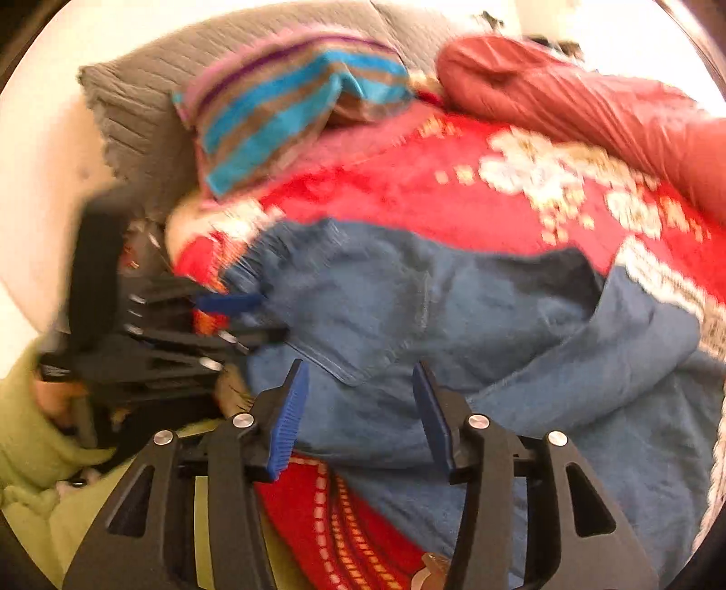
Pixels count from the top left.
Input: the depth at point (424, 291)? Reply in plain English.
Output: It's roughly 0.201 metres from the lens.
Input: Given 0.096 metres, is point (489, 375) nearer the camera than that? Return a boolean.
Output: false
Input: Please tell me the depth of point (336, 153) as seen from the camera. Reply in plain English.
Output: Its depth is about 0.556 metres.
Input: Tell me the distance from the camera to point (137, 350). Reply in plain English.
Output: The depth is 0.115 metres.
